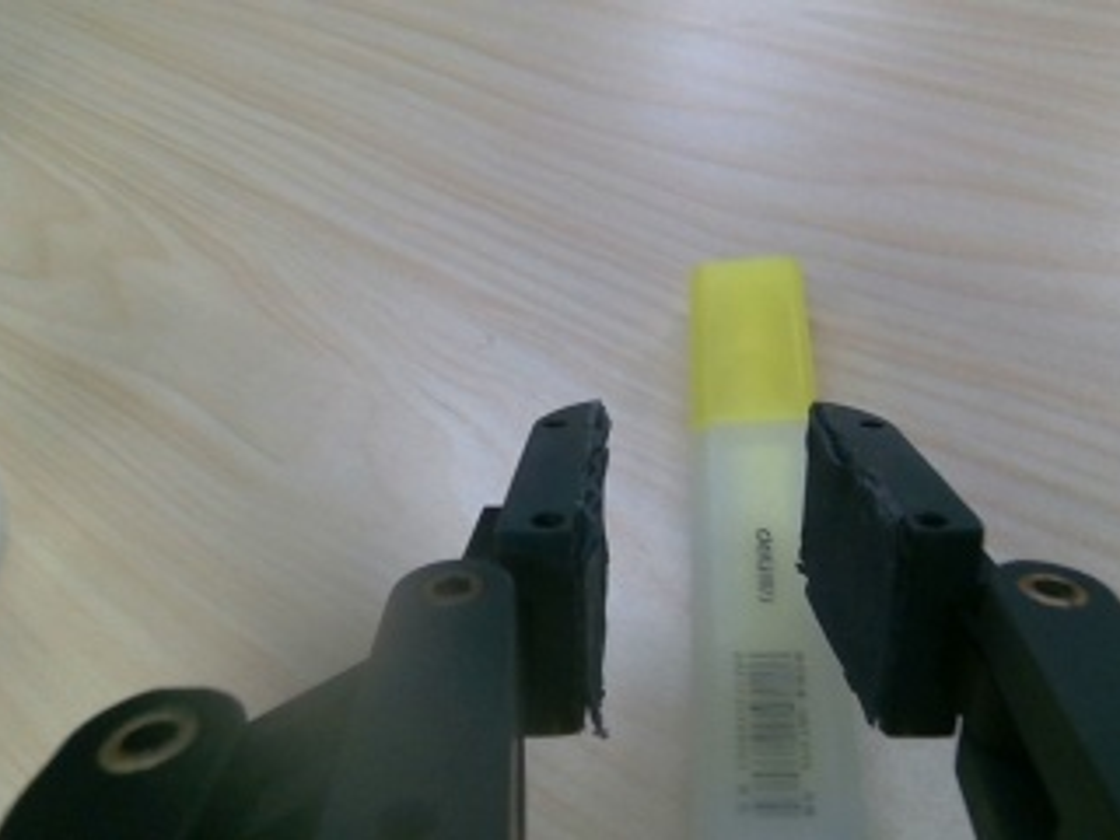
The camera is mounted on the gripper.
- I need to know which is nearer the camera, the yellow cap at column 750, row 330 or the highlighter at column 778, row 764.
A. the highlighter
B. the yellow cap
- A. the highlighter
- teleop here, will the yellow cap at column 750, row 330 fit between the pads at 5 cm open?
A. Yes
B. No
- A. Yes
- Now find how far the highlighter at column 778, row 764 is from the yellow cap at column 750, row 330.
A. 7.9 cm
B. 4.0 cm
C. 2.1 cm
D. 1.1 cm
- A. 7.9 cm
